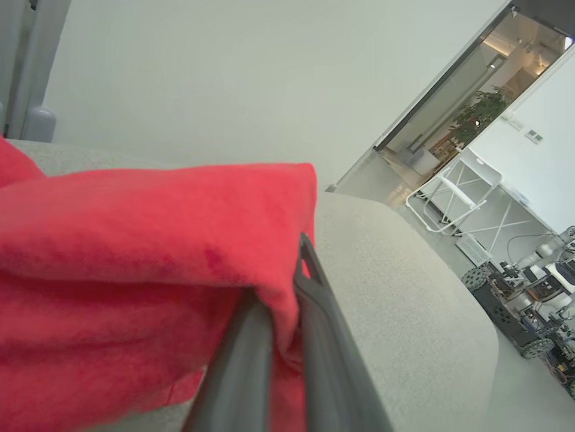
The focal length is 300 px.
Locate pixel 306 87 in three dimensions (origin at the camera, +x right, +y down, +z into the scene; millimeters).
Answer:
(49, -326, 747)

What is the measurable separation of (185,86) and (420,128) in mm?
4901

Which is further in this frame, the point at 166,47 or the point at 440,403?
the point at 166,47

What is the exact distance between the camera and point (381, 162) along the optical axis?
4.351m

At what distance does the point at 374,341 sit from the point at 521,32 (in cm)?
539.0

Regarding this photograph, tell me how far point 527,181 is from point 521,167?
160 mm

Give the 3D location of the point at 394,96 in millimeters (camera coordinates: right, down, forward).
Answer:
(350, -390, 975)

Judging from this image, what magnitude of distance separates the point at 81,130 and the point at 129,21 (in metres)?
0.220

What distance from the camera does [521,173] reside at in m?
3.137

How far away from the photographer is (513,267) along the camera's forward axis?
80.60 inches

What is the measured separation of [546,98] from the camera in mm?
3029

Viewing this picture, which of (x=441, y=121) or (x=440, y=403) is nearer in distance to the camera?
(x=440, y=403)

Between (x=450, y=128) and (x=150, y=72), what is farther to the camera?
(x=450, y=128)

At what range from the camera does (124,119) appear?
56.3 cm

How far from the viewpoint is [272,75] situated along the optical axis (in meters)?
0.665

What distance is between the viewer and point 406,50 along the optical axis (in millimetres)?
833

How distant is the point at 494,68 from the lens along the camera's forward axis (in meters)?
4.102

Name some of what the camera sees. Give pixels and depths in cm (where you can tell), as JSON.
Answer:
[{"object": "clothing", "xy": [71, 252]}, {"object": "wall", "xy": [192, 72], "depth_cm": 56.5}]
